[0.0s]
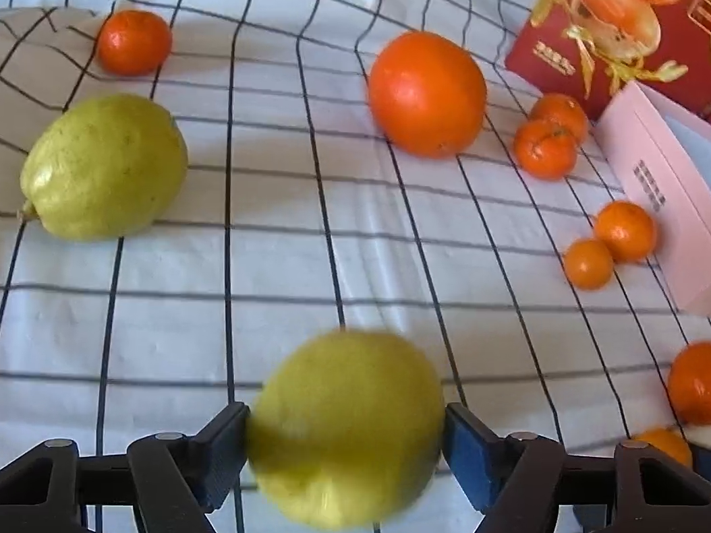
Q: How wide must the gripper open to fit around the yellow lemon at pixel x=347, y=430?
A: ~0.051 m.
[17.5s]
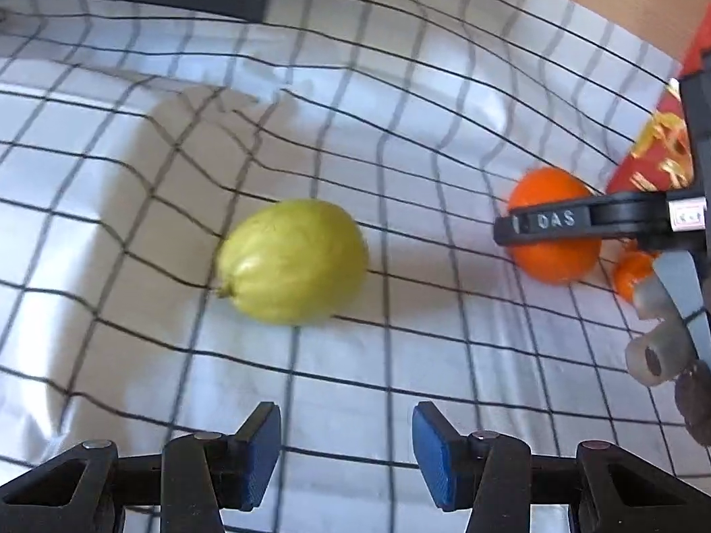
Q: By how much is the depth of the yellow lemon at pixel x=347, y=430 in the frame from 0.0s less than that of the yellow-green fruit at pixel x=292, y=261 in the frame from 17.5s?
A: 0.092 m.
